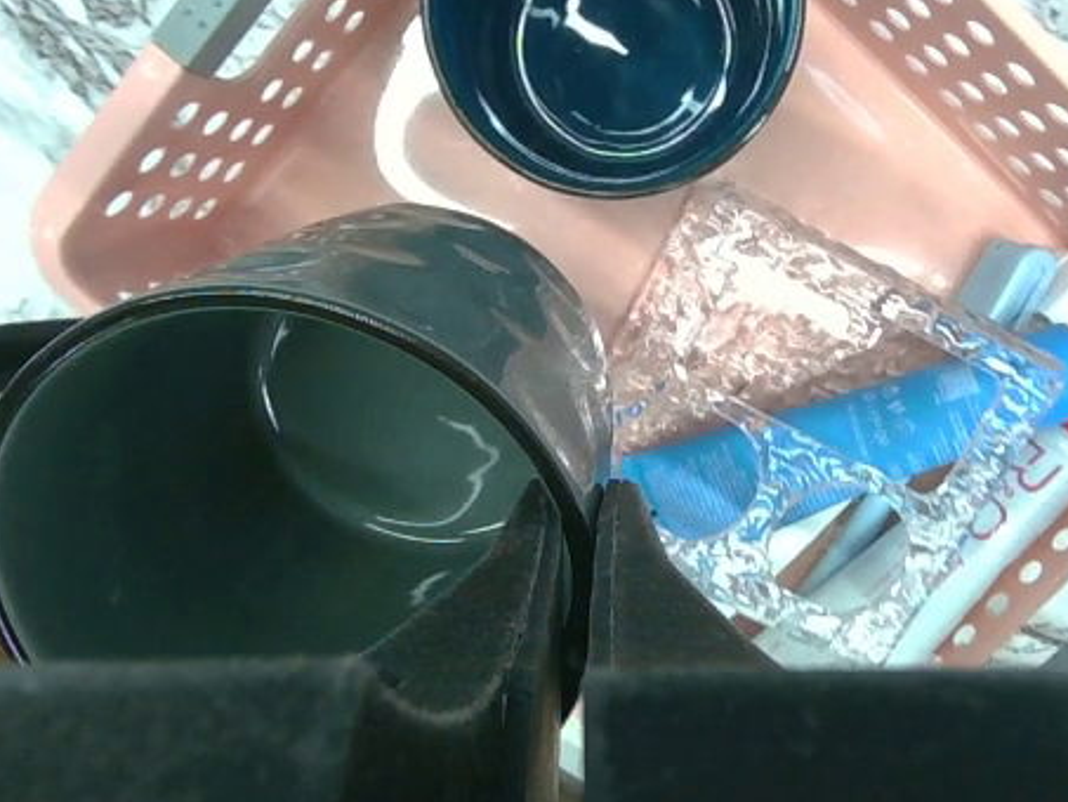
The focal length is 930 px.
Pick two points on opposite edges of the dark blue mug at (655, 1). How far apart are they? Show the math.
True size ≈ 8.8 cm
Edge pixels: (423, 1), (802, 1)
Size in pixels = 802 - 423 = 379 px
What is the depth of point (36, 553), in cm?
13.5
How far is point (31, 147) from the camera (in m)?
0.30
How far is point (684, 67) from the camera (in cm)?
27.9
